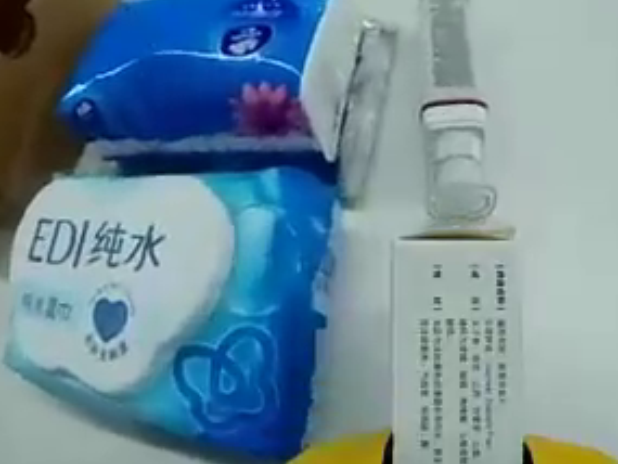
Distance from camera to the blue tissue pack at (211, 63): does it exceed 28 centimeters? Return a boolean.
False
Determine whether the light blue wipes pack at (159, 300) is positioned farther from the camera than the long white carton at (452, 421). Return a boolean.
True
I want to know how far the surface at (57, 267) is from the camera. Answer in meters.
0.152 meters.
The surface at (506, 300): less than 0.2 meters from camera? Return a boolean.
True
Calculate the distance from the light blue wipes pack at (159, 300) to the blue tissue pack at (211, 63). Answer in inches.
3.6 inches.
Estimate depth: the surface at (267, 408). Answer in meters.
0.129 meters.
